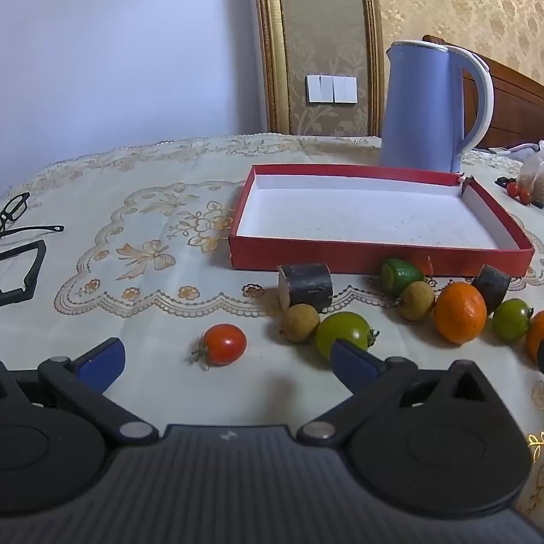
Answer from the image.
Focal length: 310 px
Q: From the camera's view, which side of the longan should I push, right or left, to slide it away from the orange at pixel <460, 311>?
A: right
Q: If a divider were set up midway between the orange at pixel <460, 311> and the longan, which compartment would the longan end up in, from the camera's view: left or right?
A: left
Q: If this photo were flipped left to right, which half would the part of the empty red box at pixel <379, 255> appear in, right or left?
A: left
